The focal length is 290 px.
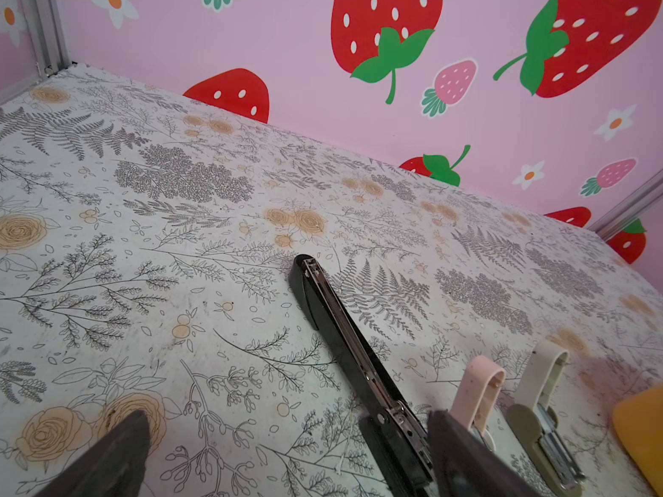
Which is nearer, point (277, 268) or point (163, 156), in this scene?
point (277, 268)

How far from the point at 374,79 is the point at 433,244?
0.976ft

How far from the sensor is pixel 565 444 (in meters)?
0.287

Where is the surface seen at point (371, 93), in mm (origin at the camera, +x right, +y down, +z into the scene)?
(67, -261, 546)

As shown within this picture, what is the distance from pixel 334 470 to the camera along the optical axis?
187mm

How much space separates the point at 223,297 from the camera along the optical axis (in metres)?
0.238

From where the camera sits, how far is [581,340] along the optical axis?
16.57 inches

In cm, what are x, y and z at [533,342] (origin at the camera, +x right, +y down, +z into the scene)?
(23.8, 10.6, 37.6)

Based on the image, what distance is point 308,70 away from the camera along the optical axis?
0.508m

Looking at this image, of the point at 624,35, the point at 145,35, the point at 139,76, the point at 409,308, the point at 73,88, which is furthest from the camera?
the point at 624,35

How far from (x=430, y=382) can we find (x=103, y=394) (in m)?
0.258

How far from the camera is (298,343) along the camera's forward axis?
0.239 meters

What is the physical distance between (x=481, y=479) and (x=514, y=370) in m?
0.308

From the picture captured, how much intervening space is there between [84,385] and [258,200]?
24.7cm

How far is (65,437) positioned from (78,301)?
88 millimetres

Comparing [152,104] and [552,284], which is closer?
[152,104]

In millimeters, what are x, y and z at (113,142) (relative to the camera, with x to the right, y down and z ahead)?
(-265, -121, 317)

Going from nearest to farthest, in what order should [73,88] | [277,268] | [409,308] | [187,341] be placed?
[187,341]
[277,268]
[409,308]
[73,88]

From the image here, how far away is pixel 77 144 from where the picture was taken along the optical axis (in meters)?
0.291

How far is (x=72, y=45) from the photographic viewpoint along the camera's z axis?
422 mm

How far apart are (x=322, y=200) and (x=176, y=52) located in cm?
34.7

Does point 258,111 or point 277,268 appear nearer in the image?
point 277,268

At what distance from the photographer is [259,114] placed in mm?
538
